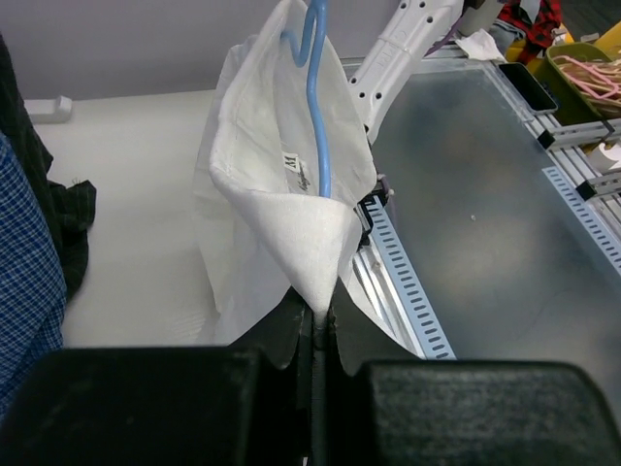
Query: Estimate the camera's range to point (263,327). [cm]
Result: The depth is 9.2 centimeters.
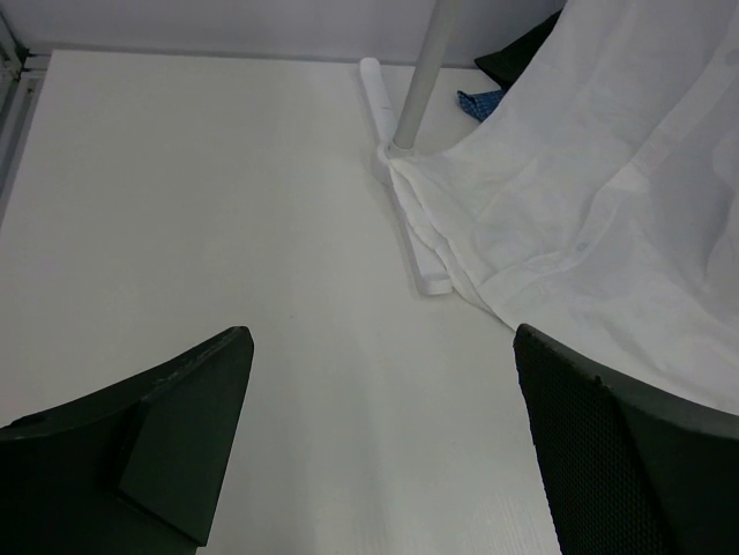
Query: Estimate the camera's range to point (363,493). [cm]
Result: The depth is 36.3 centimeters.
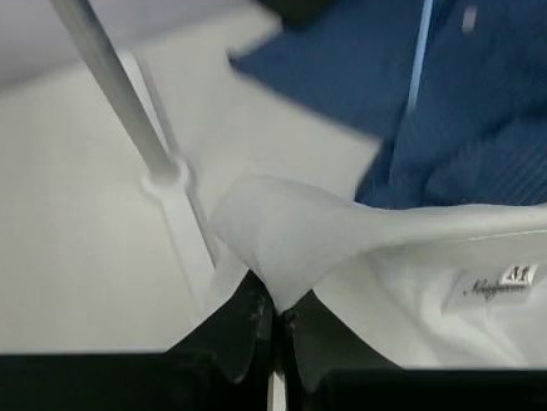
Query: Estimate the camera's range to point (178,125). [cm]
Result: The depth is 57.0 centimeters.
